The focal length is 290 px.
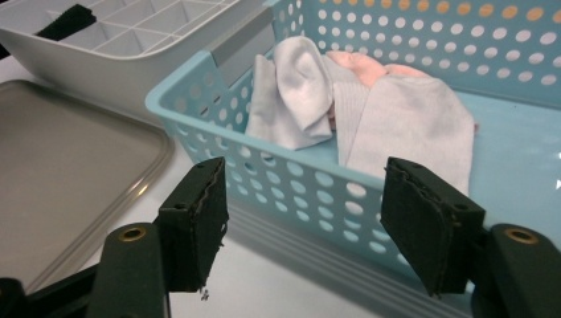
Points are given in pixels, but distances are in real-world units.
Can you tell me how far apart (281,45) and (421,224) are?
205mm

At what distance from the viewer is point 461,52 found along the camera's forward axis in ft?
0.80

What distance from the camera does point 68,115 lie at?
1.015 feet

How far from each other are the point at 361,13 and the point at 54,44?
27.8 cm

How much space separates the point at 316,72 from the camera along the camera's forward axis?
23.6cm

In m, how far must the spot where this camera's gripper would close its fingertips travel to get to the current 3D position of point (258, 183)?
0.07

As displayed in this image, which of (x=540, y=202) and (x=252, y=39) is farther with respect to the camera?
(x=252, y=39)

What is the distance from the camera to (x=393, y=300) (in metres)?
0.16

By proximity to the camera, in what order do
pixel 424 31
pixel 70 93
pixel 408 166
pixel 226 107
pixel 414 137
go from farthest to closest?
1. pixel 70 93
2. pixel 424 31
3. pixel 226 107
4. pixel 414 137
5. pixel 408 166

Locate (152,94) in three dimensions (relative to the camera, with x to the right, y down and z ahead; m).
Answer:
(-0.075, -0.039, 0.170)

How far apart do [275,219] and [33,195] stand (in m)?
0.21

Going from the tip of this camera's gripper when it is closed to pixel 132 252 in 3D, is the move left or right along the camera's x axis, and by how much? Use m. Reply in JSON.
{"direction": "left", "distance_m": 0.040}

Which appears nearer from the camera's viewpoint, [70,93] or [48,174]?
[48,174]

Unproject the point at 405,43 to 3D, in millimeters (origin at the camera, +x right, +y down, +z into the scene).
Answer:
(115, -106, 260)

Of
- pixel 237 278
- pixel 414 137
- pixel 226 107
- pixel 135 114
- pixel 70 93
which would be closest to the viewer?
pixel 237 278

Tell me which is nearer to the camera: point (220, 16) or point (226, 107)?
point (226, 107)

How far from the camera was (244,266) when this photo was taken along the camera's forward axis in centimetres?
17.8

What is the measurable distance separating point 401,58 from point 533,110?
11.4cm

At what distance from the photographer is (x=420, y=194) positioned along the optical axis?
7.6 centimetres

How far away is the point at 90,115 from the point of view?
30.4cm

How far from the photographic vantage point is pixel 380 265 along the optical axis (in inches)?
6.63

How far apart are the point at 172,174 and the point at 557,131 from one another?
0.30 meters

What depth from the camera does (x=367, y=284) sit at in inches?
6.43

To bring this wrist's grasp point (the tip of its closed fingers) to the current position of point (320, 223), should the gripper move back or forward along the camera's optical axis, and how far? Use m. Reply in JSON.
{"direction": "forward", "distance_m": 0.053}

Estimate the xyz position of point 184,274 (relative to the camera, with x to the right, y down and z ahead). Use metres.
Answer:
(-0.024, 0.029, 0.071)

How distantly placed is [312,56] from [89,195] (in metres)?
0.22

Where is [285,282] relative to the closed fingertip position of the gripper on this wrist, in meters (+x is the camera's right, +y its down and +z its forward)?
(-0.005, 0.064, 0.057)
